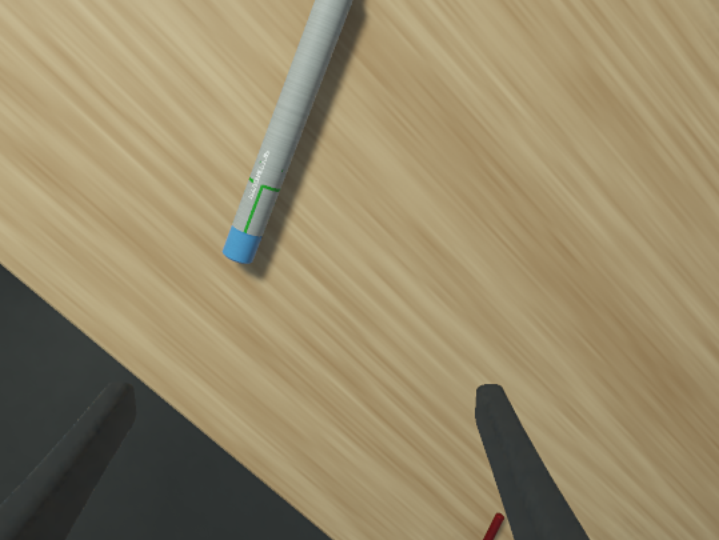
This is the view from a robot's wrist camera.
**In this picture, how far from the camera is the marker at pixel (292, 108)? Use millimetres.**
281 mm.

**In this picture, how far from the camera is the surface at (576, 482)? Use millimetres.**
363 mm.

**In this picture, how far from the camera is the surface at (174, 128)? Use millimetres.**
294 mm.

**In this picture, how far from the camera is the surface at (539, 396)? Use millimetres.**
347 mm.

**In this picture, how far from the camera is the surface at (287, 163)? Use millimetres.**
291 mm.

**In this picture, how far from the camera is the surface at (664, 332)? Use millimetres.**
341 mm.

